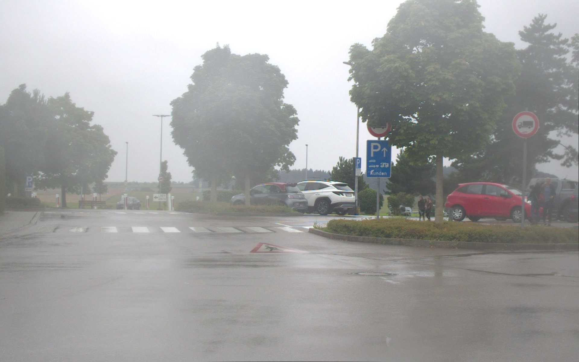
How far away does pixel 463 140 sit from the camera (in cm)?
2371

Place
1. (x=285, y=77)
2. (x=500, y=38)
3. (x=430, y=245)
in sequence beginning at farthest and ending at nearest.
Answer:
1. (x=285, y=77)
2. (x=500, y=38)
3. (x=430, y=245)

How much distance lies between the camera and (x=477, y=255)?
2280 cm

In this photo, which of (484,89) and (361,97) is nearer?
(484,89)

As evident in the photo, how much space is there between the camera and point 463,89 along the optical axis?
22.9 metres

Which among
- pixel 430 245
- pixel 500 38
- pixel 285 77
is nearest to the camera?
pixel 430 245

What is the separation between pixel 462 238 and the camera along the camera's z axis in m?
22.5

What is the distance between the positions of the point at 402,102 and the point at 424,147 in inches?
61.3

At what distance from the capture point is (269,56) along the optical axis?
44.8m

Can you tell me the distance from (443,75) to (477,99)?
3.30ft

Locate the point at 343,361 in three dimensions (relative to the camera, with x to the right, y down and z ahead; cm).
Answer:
(44, 145, 819)

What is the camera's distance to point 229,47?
5434cm

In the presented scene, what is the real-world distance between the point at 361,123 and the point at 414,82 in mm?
2199

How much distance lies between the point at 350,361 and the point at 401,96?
15783mm

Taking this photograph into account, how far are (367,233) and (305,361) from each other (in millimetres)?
15843

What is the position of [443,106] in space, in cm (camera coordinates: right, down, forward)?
(354, -159, 2338)

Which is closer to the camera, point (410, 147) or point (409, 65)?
point (409, 65)

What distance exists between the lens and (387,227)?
2335cm

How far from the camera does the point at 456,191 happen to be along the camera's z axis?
24240 millimetres

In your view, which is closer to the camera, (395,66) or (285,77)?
(395,66)

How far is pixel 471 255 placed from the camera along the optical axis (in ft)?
73.1

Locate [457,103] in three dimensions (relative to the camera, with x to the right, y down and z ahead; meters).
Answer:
(3.74, -1.62, 22.82)

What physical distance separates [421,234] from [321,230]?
4108mm
